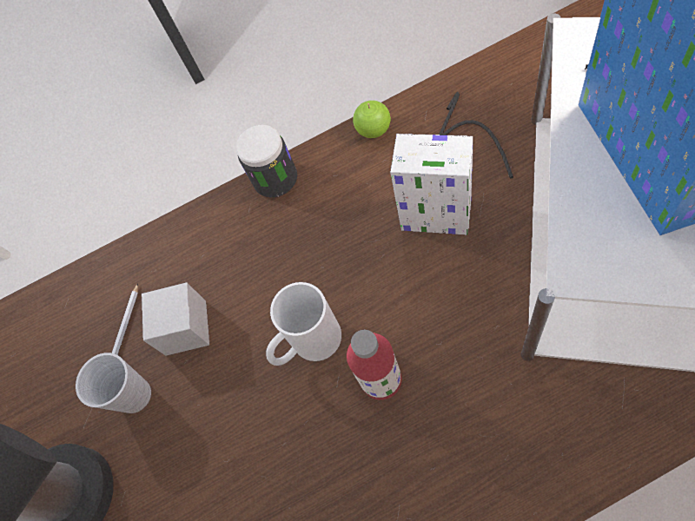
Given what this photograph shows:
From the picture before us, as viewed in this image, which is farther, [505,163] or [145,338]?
[505,163]

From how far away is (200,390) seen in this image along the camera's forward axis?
871 mm

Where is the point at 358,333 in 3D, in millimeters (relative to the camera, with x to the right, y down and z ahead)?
(12, 83, 694)

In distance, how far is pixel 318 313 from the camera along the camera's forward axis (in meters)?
0.89

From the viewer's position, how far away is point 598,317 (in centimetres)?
81.4

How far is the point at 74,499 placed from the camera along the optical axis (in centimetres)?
78.6

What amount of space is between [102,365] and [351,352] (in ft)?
1.20

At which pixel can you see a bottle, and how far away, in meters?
(373, 365), 0.707 meters

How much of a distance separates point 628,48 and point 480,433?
1.580 feet

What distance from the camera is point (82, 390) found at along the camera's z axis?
0.81 metres

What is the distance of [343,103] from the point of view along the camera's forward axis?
191.9 centimetres

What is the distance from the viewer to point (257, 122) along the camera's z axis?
1946 mm

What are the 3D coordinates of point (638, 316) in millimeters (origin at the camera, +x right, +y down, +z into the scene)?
(387, 74, 805)

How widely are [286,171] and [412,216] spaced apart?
0.22 metres

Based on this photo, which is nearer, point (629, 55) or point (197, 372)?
point (629, 55)

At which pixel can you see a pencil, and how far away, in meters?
(125, 320), 0.931 meters

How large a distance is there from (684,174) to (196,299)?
0.64 meters

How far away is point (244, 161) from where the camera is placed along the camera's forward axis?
3.002ft

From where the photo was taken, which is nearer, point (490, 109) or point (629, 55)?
point (629, 55)

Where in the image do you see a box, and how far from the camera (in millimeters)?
[433,182], 792 millimeters
